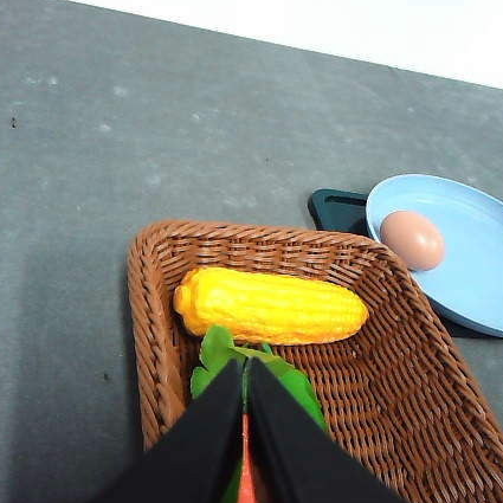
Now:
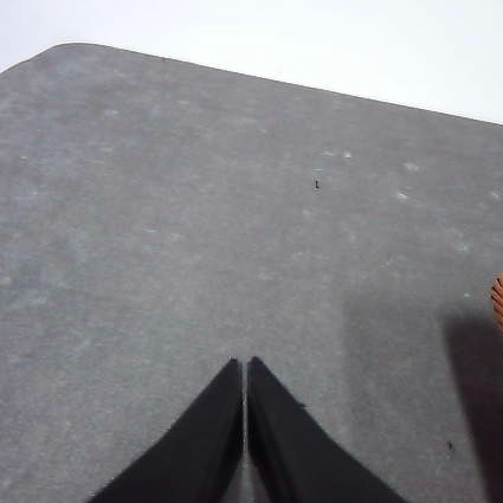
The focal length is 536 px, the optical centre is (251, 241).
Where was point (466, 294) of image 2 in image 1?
hidden
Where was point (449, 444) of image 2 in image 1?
[105, 376]
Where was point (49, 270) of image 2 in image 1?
out of view
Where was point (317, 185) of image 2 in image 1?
[14, 123]
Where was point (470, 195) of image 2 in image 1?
[172, 120]
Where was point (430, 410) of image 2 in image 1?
[94, 348]
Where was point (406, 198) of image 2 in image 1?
[109, 129]
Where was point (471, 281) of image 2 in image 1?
[156, 214]
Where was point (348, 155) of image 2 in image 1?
[54, 81]
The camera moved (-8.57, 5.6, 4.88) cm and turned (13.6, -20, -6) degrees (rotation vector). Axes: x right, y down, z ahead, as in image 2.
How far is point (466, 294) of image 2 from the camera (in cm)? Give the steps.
Same point in image 1: hidden, so can't triangulate
Depth: about 38.0 cm
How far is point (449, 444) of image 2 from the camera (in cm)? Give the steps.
Same point in image 1: (105, 376)
Lens distortion: small
Without the rotation = (105, 376) rotated by (-13.6, 20, 6) degrees = (271, 508)
Disparity in x = 271 - 449 = -178 px
Pixels from centre = 271 - 251 = 20 px
Depth = (focal length * move right - pixels from centre * move ahead) / disparity = (536 * (-8.57) - 20 * 4.88) / (-178) = (-4593.52 - 97.6) / (-178) = -4691.12 / (-178) = 26.4 cm
